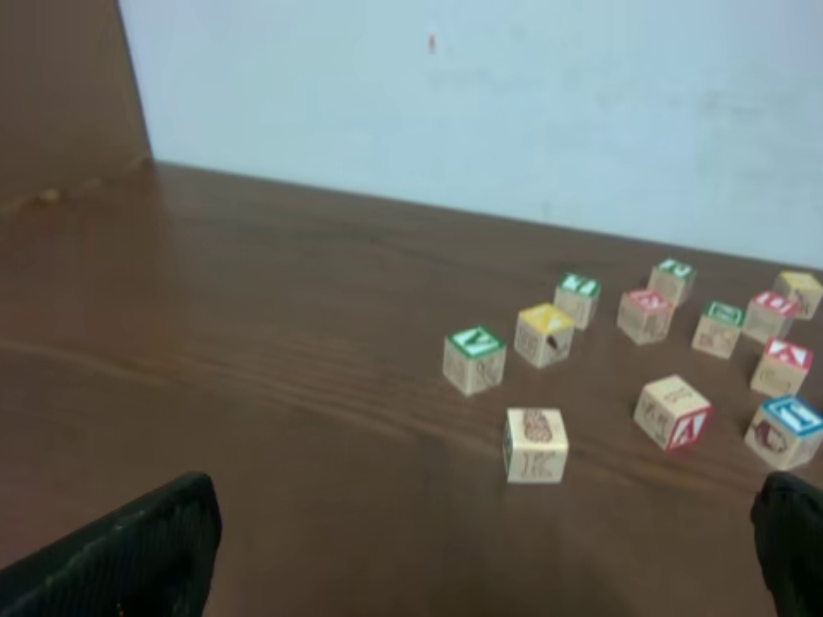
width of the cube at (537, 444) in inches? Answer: Approximately 1.3 inches
